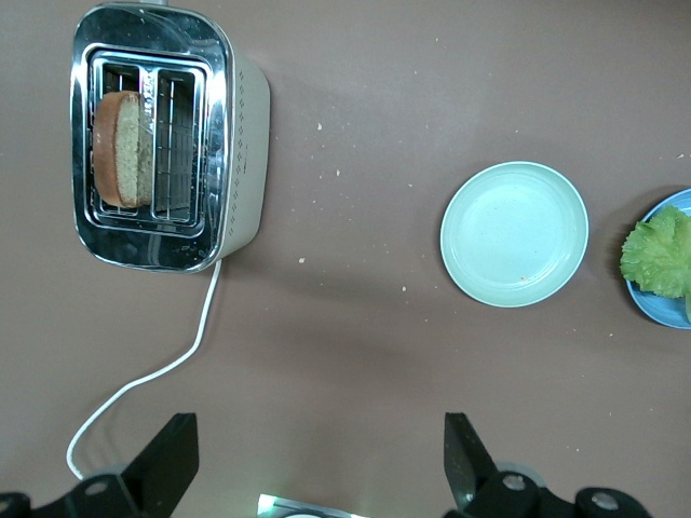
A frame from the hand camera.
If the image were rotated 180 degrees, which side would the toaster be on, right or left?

right

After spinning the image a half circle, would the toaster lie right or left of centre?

right

